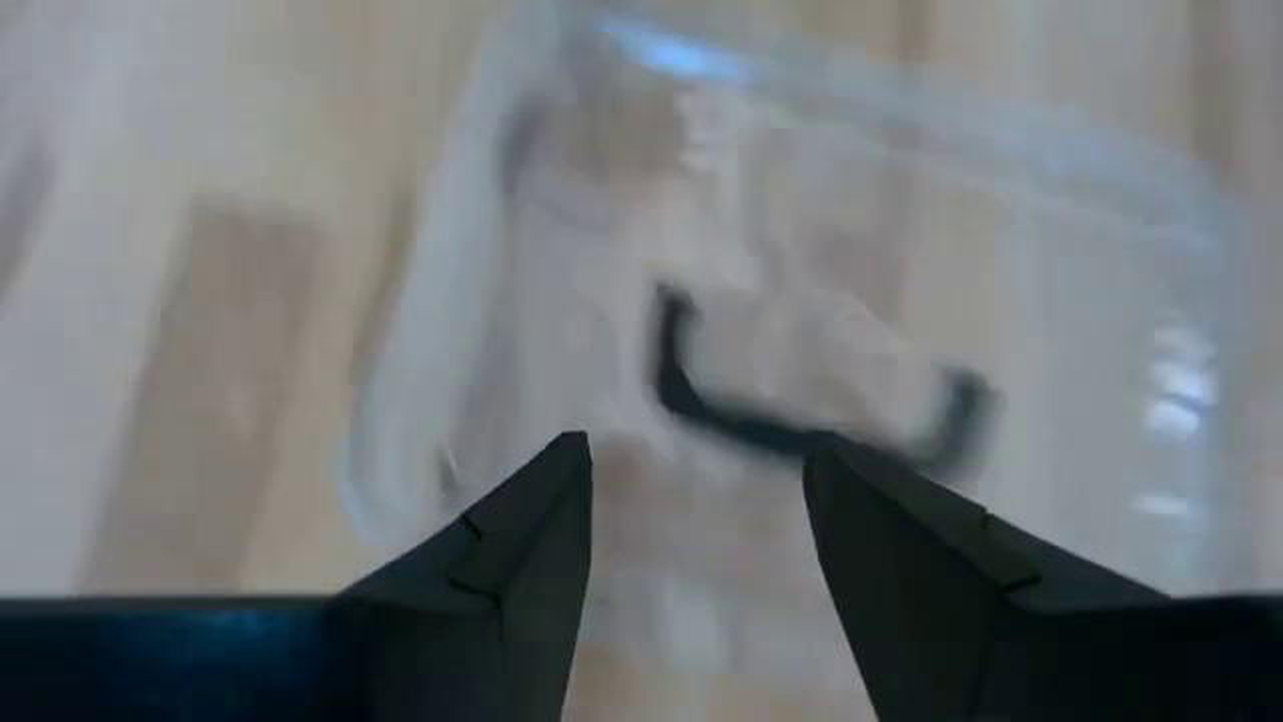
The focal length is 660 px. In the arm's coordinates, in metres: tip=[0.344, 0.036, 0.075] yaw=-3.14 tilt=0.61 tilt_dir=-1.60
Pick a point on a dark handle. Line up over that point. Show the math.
Dark handle: pixel (802, 426)
Going straight down, the gripper lands at: (669, 496)
Error right in the picture ~ 0.040 m
Error up in the picture ~ 0.021 m
Picture right, in the arm's axes = (cos(yaw), sin(yaw)) = (cos(-3.14), sin(-3.14)) = (-1.000, -0.002)
Picture up, in the arm's axes = (-sin(yaw), cos(yaw)) = (0.002, -1.000)
Move = error right * picture right + error up * picture up = 0.040 * (-1.000, -0.002) + 0.021 * (0.002, -1.000) = (-0.040, -0.021) m
Target = tip + move = (0.344, 0.036) + (-0.040, -0.021) = (0.304, 0.015) m
Length of the move = sqrt((-0.040)**2 + (-0.021)**2) = 0.045 m
Lined up before the move (within 0.02 m)? 0.045 >= 0.02, so no
